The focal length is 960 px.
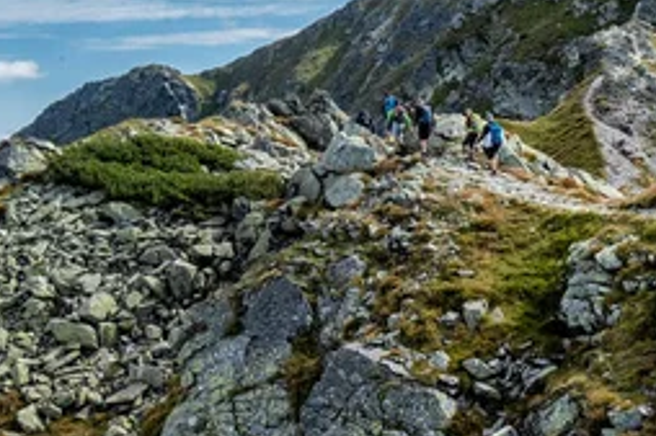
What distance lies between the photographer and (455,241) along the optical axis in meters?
38.7

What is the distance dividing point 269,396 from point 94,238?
16113mm

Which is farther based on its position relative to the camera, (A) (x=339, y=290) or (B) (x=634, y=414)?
(A) (x=339, y=290)

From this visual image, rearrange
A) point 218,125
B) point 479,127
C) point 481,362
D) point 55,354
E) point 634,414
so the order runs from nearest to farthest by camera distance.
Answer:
point 634,414
point 481,362
point 55,354
point 479,127
point 218,125

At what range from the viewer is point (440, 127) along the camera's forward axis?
52313 mm

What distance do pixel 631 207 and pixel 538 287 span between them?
23.4 feet

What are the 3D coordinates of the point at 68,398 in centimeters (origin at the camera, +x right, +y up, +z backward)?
(-965, -690, -3846)

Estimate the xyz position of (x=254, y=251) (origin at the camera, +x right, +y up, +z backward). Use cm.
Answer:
(-316, -152, -4396)

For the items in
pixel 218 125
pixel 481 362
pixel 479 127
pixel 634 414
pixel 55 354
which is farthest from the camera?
pixel 218 125

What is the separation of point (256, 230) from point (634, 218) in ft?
57.5

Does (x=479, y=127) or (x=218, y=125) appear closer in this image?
(x=479, y=127)

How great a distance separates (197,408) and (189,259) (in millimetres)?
11448

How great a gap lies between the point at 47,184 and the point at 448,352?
90.1ft

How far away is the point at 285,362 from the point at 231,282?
9233 millimetres

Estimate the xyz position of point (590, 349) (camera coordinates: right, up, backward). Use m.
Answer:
(8.69, -4.40, -30.89)

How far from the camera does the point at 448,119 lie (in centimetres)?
5377

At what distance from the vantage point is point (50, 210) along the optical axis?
49423 millimetres

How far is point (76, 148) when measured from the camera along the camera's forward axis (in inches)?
2150

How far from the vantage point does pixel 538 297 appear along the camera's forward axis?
113ft

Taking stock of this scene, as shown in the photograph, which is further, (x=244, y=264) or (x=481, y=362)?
(x=244, y=264)

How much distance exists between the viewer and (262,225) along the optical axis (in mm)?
45141

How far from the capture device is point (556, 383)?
30.0 m

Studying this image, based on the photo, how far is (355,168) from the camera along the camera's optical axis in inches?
1782
